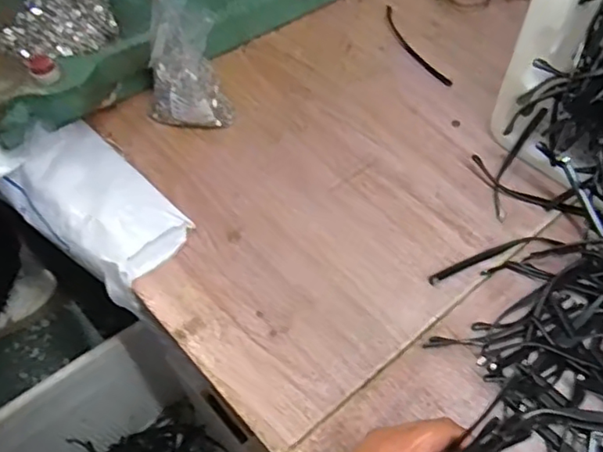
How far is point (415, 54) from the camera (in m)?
0.64
